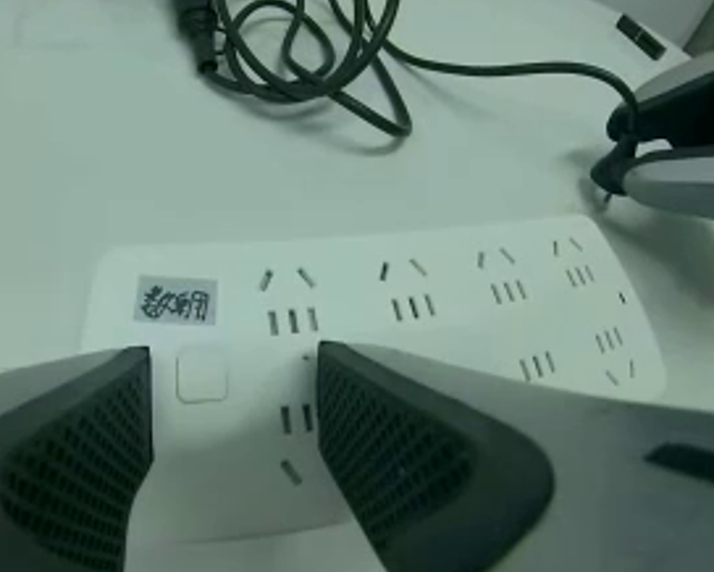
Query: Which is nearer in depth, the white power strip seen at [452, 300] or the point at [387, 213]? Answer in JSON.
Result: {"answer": "white power strip seen at [452, 300]"}
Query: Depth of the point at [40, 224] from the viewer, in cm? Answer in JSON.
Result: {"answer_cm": 13.2}
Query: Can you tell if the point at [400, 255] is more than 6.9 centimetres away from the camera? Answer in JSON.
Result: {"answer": true}
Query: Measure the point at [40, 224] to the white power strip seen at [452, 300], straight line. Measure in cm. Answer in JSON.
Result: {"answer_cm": 16.4}
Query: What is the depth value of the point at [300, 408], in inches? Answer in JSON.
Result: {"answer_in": 4.6}
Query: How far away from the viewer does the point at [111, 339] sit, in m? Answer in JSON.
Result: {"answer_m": 0.102}
